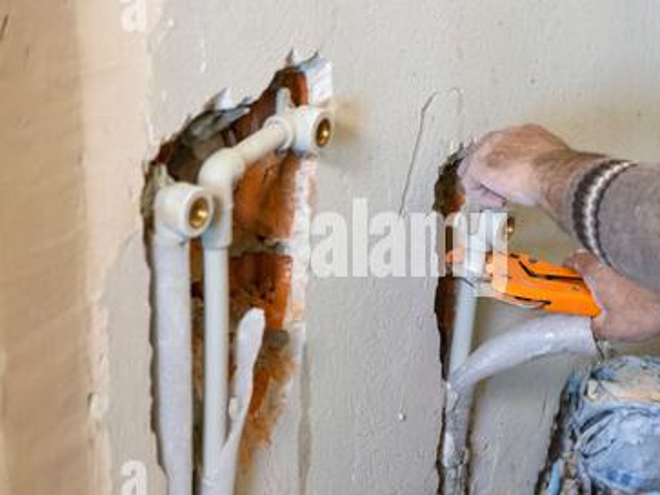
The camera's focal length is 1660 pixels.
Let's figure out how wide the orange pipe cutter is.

approx. 0.04 metres

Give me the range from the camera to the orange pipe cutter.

approx. 1.45 metres

